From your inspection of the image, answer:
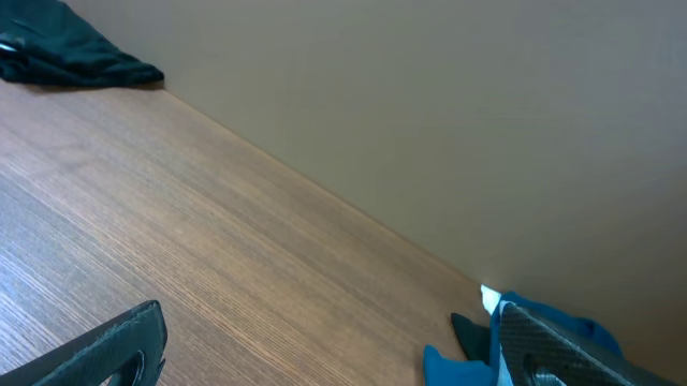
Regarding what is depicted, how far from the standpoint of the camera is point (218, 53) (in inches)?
24.99

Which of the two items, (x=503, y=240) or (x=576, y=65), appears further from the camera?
(x=503, y=240)

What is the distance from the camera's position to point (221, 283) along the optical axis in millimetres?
342

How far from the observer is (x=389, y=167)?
59.7 centimetres

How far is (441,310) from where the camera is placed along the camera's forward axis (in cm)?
48.8

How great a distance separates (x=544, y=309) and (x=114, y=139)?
0.68 m

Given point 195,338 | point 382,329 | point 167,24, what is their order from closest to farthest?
point 195,338
point 382,329
point 167,24

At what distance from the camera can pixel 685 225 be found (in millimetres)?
476

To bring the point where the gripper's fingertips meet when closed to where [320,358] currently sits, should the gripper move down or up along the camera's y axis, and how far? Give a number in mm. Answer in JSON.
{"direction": "down", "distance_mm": 121}

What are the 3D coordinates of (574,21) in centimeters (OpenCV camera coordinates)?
(30.0, -21.7, 44.0)

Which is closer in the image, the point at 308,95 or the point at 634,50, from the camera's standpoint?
the point at 634,50

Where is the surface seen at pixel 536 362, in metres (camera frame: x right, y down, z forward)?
(0.046, 0.040, 0.080)

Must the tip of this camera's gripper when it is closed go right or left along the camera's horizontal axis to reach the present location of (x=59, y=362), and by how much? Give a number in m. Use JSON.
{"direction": "left", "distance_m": 0.049}

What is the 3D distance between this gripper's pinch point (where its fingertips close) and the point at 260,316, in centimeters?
26.3

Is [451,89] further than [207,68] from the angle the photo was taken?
No

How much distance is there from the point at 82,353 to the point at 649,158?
61.7 cm

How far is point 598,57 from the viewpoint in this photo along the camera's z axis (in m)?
0.44

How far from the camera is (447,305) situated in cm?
50.6

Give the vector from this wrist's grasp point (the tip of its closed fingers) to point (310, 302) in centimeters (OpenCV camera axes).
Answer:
(-3.2, 8.6, 28.4)

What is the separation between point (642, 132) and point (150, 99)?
2.520 ft

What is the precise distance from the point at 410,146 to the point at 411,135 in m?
0.02

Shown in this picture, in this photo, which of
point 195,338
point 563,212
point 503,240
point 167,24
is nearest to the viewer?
point 195,338

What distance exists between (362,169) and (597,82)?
357 mm

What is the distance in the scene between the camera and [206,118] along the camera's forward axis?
67.2cm

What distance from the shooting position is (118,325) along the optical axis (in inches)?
2.95

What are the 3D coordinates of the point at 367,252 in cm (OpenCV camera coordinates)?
(4.1, 9.2, 52.9)

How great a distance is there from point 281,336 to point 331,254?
167 millimetres
